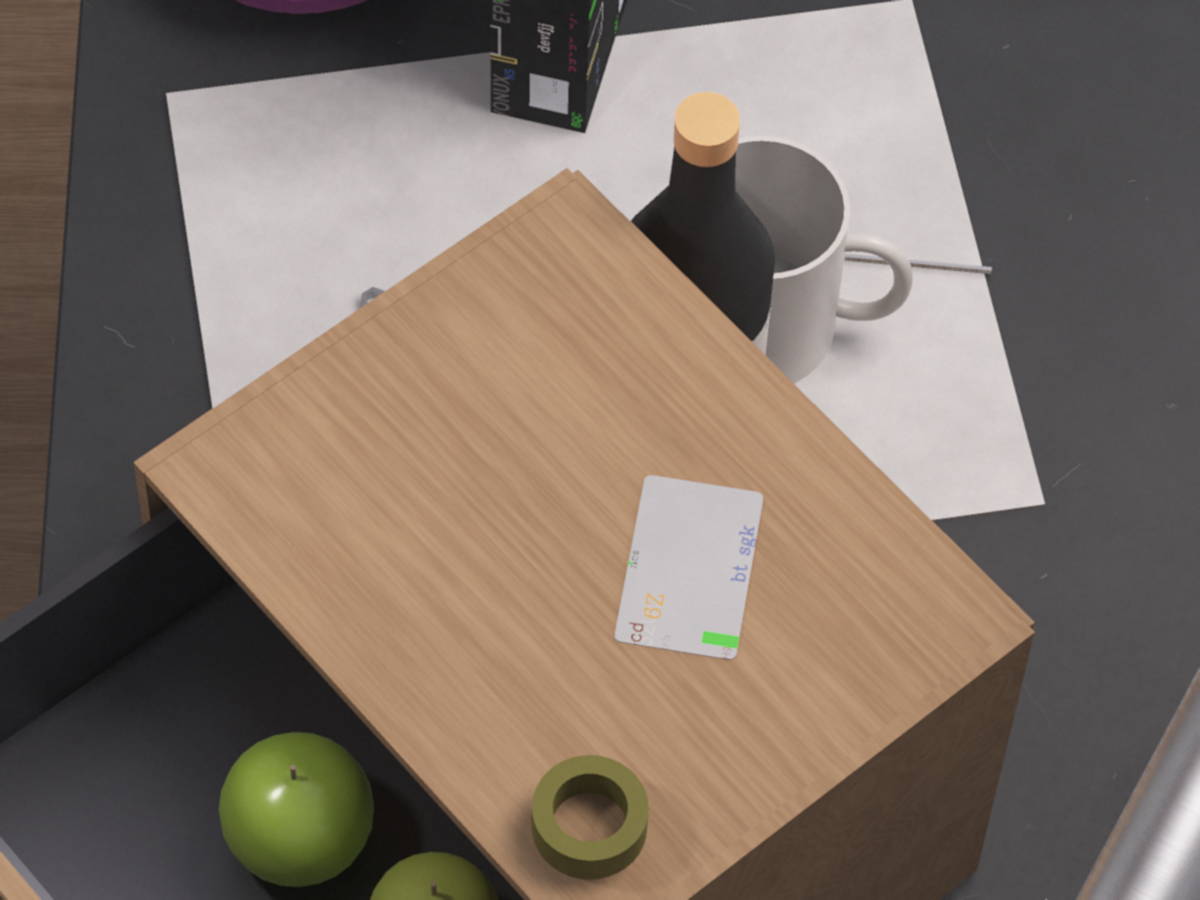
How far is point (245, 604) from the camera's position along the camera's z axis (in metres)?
1.943

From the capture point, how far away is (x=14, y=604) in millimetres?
2778

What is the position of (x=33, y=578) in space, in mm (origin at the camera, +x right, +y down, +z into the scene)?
(-384, 87, 2788)

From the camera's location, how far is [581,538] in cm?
183.2

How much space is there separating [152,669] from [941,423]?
46.7 cm

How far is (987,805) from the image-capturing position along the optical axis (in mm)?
1956

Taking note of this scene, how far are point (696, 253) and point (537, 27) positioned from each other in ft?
0.914

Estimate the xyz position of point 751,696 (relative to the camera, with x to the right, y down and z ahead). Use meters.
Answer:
(0.066, 0.107, 1.793)

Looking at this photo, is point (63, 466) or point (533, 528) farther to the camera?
point (63, 466)

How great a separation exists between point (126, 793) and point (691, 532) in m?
0.291

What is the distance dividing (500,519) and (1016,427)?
41.6cm

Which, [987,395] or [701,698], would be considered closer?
[701,698]

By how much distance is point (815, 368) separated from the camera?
2.171m

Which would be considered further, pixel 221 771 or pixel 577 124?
pixel 577 124

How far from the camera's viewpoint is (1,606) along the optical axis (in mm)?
2777

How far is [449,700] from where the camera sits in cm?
178.9

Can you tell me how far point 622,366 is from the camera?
187.8 cm
